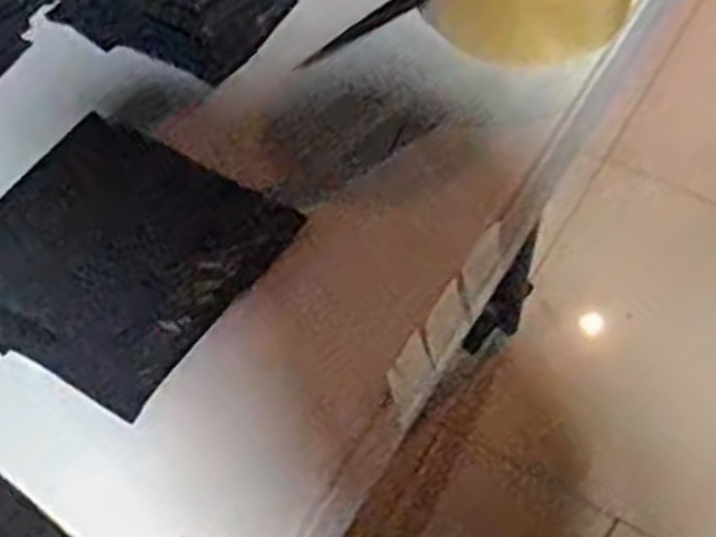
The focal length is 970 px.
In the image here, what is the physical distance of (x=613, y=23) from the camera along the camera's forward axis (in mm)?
576

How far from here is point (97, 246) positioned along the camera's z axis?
481mm

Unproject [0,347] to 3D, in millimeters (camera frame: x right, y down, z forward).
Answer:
(-178, 40, 468)

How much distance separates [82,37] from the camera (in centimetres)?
60.2

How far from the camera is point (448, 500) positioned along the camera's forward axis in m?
1.199

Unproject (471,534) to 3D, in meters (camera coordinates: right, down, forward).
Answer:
(0.135, 0.327, 1.195)

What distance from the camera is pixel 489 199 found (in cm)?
54.9

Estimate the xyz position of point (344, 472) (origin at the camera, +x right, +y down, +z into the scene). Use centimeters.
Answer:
(-0.7, 9.4, 44.3)

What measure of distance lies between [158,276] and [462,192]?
0.604 feet

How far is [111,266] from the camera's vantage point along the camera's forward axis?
1.553 ft

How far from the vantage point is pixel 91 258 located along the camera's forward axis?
47.8cm

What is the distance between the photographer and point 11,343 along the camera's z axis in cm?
46.7

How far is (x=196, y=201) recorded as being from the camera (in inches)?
19.74
